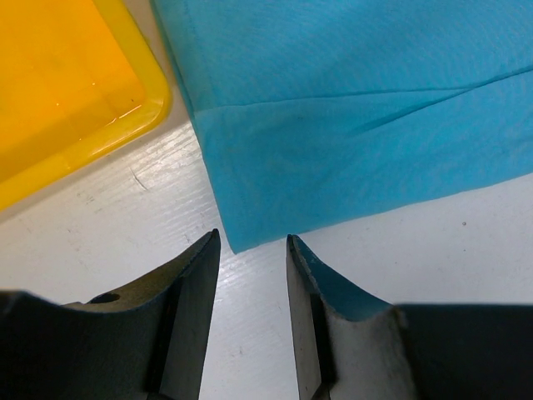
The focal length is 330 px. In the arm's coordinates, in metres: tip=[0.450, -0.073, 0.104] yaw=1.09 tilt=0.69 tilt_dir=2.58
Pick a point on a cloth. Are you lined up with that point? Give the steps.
Cloth: at (337, 110)
Going straight down, the gripper lands at: (249, 203)
Offset right in the image ≈ 0.060 m
Offset up in the image ≈ 0.066 m
Image right, in the arm's axes = (cos(yaw), sin(yaw)) = (cos(1.09), sin(1.09)) = (0.462, 0.887)
Image up, in the arm's axes = (-sin(yaw), cos(yaw)) = (-0.887, 0.462)
Move = offset right × image right + offset up × image up = 0.060 × (0.462, 0.887) + 0.066 × (-0.887, 0.462) = (-0.031, 0.084) m
New position = tip + move = (0.450, -0.073) + (-0.031, 0.084) = (0.419, 0.011) m
Distance to move = √((-0.031)² + 0.084²) = 0.090 m
Lined up (within 0.02 m)? 0.090 ≥ 0.02, so no
